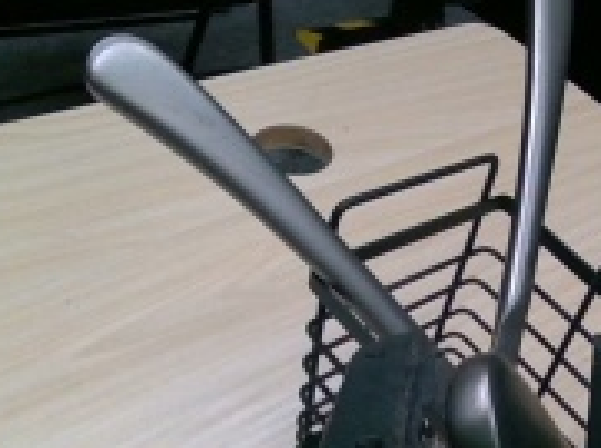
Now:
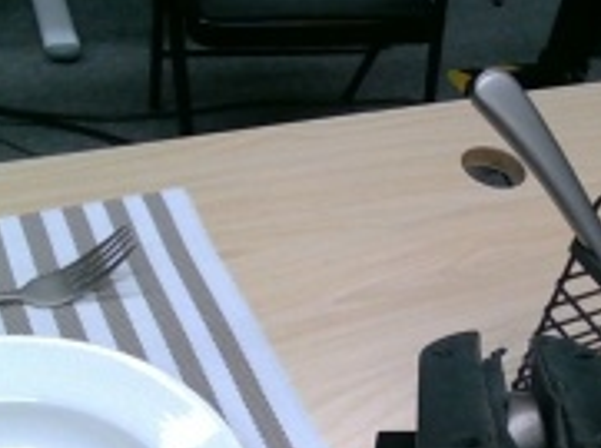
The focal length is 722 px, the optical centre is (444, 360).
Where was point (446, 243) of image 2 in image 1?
[230, 255]
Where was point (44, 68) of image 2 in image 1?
out of view
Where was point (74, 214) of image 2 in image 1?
out of view
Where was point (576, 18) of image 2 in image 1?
out of view
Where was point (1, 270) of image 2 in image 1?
out of view
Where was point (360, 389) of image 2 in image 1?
out of view
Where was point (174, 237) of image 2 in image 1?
out of view
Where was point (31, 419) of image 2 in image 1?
out of view
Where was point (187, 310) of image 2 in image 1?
out of view
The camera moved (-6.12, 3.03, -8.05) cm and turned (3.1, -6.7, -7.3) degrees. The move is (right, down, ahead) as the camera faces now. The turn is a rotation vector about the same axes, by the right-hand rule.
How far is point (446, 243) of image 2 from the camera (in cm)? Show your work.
Match in image 1: (230, 255)
Lens distortion: small
Corrected for the turn = (230, 255) rotated by (-3.1, 6.7, 7.3) degrees = (332, 277)
Disparity in x = 332 - 446 = -114 px
Pixels from centre = 332 - 444 = -112 px
Depth = (focal length * move right - pixels from centre * move ahead) / disparity = (722 * (-6.12) - (-112) * (-8.05)) / (-114) = (-4418.64 - 901.6) / (-114) = -5320.24 / (-114) = 46.7 cm
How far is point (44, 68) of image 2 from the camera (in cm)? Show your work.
Match in image 1: out of view, so can't triangulate
Depth ≈ 152.3 cm
